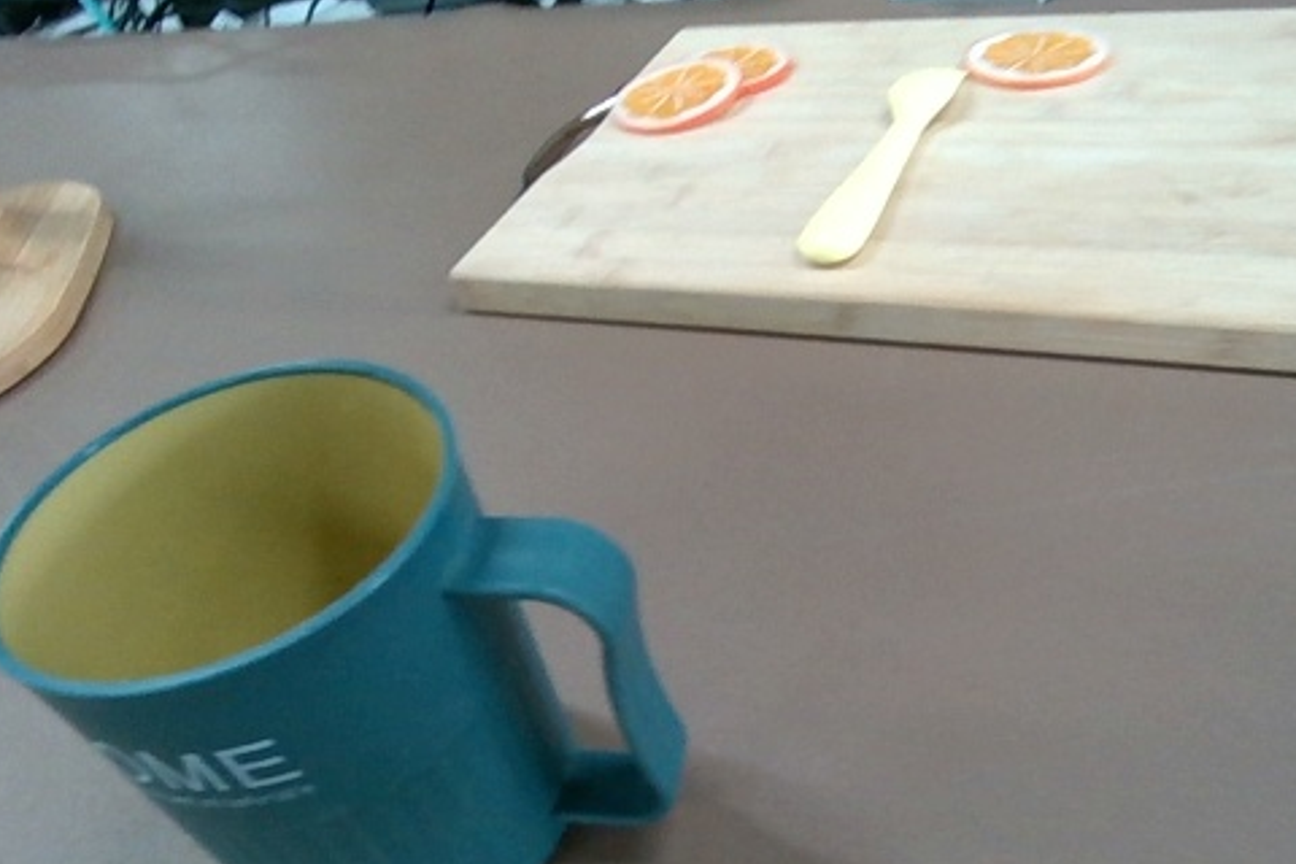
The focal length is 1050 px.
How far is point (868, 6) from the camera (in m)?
0.551
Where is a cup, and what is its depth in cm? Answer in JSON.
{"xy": [276, 654], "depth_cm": 15.2}
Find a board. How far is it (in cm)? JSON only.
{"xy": [1032, 168], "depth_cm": 37.8}
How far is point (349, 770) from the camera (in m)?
0.174
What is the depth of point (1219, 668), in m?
0.240
